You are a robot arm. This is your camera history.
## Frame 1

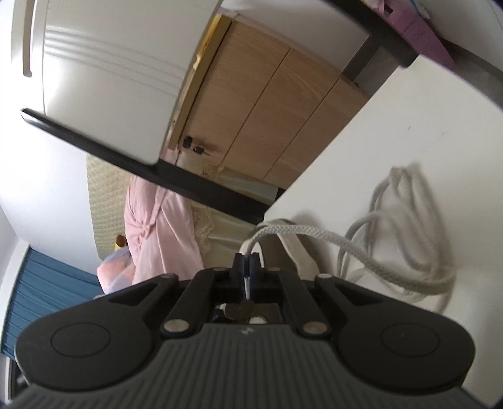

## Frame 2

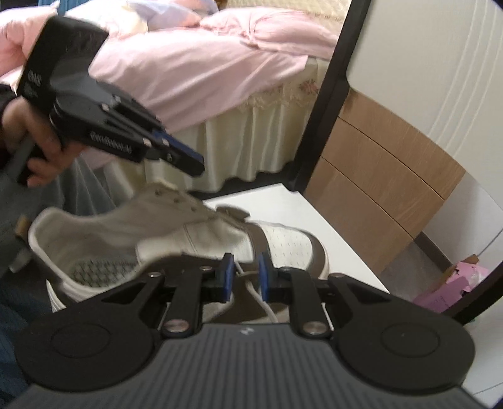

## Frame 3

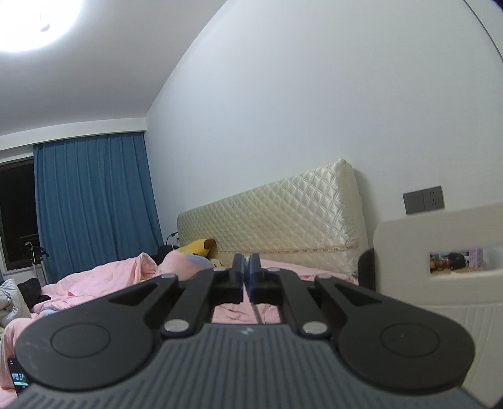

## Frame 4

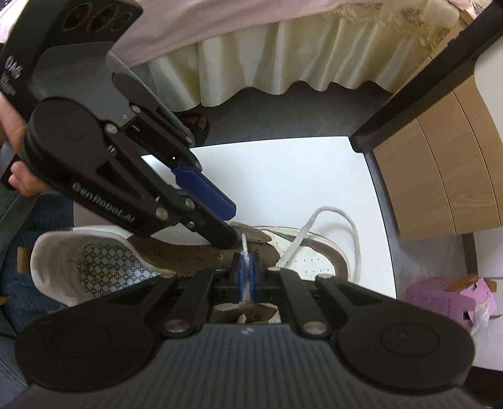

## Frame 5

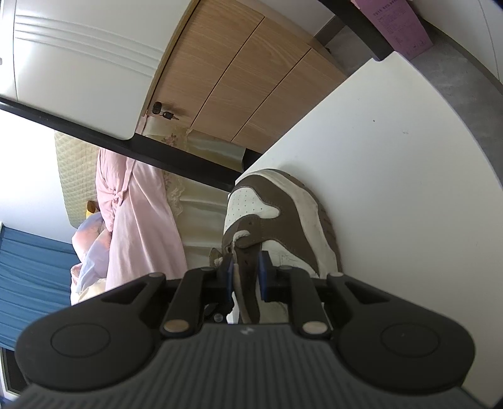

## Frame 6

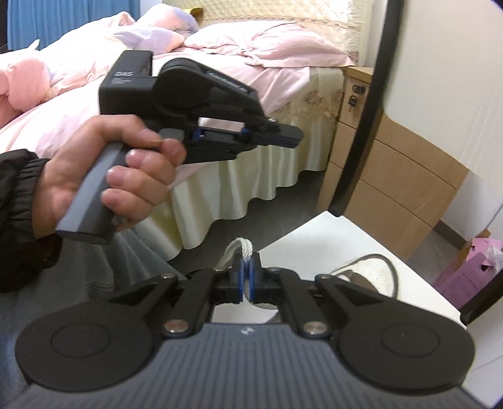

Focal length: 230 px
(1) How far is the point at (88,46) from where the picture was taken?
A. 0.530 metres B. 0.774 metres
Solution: A. 0.530 metres
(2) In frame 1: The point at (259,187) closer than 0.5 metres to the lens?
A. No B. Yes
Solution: A. No
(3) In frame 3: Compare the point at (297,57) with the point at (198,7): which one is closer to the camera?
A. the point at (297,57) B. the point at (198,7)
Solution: A. the point at (297,57)
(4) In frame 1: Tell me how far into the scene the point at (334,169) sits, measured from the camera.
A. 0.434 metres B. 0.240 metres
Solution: B. 0.240 metres
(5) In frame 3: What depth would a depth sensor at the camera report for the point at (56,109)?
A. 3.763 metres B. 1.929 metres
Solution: B. 1.929 metres
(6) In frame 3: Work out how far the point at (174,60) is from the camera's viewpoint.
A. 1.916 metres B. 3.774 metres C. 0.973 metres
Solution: A. 1.916 metres
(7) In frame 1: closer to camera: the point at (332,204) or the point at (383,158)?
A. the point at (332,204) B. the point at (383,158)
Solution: B. the point at (383,158)
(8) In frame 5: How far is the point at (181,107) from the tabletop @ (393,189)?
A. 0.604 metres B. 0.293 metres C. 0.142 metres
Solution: A. 0.604 metres
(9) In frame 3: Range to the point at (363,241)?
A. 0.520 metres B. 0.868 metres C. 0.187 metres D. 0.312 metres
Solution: B. 0.868 metres
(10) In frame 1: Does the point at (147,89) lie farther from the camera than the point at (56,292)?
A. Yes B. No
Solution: B. No
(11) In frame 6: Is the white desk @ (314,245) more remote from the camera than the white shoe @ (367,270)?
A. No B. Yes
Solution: B. Yes
